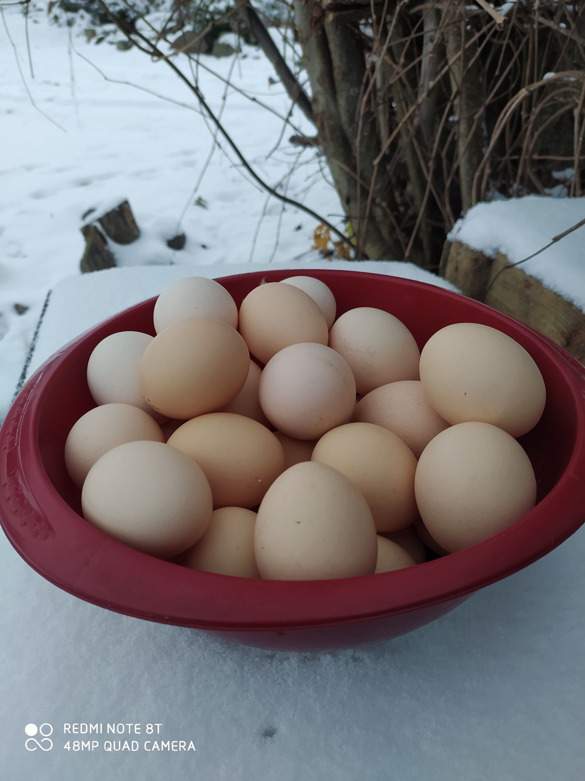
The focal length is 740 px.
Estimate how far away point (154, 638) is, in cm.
31.4
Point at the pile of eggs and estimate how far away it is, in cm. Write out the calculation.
Pixel: (302, 435)
Edge pixels: (72, 432), (525, 432)
Span in pixels = 525 - 72 = 453 px
True span ≈ 19.5 cm
Depth = focal length * true span / span in pixels = 740 * 19.5 / 453 = 31.9 cm
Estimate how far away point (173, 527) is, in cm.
27.9
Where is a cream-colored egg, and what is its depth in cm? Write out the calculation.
Pixel: (481, 378)
Edge pixels: (425, 346), (542, 411)
Span in pixels = sqrt((542 - 425)^2 + (411 - 346)^2) = 134 px
True span ≈ 5.8 cm
Depth = focal length * true span / span in pixels = 740 * 5.8 / 134 = 32.0 cm
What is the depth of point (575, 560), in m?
0.336
